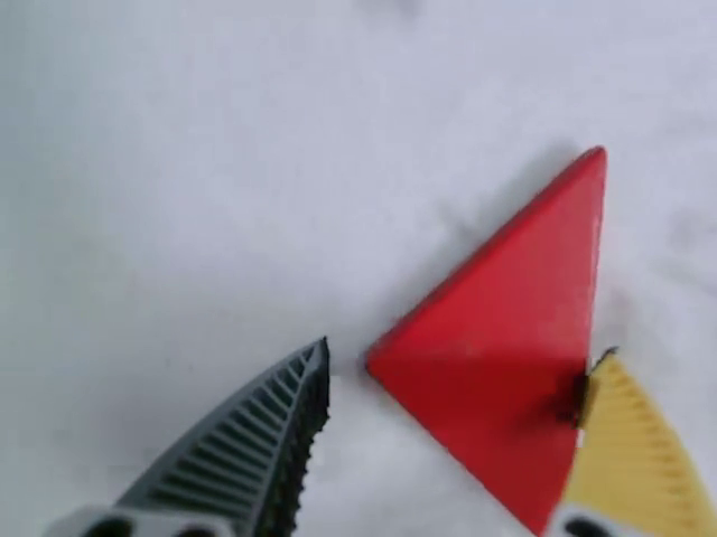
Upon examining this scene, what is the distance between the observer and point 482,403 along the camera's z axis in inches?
4.65

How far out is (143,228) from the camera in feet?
0.41

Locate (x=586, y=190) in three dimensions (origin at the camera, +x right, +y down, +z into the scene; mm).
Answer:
(49, -17, 110)

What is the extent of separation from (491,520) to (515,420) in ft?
0.11

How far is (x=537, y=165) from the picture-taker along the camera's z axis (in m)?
0.12

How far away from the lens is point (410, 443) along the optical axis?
0.426ft

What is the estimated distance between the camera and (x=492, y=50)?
112 mm

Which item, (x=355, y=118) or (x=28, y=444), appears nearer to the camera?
(x=355, y=118)

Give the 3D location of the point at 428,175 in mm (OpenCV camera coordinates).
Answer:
(16, -22, 117)

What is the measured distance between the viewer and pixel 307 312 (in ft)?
0.41

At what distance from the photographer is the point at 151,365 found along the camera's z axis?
0.13m

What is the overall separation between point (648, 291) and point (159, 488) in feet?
0.36

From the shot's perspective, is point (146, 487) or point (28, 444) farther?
point (28, 444)

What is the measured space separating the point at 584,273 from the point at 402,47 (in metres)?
0.06

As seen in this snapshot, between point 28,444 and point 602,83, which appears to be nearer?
point 602,83

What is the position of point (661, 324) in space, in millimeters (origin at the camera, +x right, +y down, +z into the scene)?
(72, 13, 121)

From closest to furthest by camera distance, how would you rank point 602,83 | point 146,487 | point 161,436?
point 146,487
point 602,83
point 161,436

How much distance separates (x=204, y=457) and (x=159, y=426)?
52mm

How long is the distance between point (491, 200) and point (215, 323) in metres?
0.07

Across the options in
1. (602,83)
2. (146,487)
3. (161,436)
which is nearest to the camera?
(146,487)

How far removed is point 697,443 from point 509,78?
100mm

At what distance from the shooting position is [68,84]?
118 mm

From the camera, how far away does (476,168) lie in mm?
117
